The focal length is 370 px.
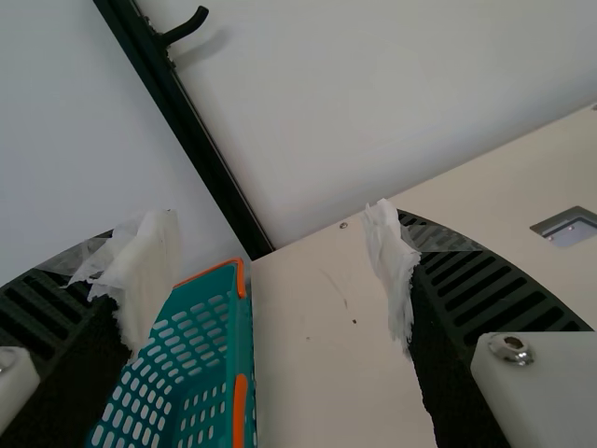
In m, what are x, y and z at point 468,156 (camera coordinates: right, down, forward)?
(0.306, -0.110, 0.654)

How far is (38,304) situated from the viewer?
8.4 centimetres

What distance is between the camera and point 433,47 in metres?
0.571

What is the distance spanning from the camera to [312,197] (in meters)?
0.648

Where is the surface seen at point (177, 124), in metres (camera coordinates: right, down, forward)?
(-0.175, -0.133, 0.522)

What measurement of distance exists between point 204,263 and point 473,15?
61.1cm

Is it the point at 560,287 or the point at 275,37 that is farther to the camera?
the point at 275,37

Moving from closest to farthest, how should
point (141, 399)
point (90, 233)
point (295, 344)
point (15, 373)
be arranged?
point (15, 373) → point (295, 344) → point (141, 399) → point (90, 233)

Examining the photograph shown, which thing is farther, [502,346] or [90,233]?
[90,233]

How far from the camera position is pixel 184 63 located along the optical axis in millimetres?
538

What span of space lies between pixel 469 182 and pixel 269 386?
16.25 inches

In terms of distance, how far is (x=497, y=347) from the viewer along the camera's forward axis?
65mm

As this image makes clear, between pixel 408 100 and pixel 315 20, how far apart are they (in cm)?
19.5

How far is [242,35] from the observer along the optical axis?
53.3 cm

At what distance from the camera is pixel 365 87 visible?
1.915ft

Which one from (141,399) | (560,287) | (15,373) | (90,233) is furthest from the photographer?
(90,233)

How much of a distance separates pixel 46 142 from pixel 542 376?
2.199 feet

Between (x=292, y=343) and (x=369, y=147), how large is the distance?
0.354m

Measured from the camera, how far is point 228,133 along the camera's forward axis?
0.586 meters

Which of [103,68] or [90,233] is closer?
[103,68]

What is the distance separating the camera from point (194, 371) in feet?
2.018

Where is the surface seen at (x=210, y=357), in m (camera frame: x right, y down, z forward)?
(-0.150, 0.238, 0.613)

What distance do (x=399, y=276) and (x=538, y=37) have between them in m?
0.677
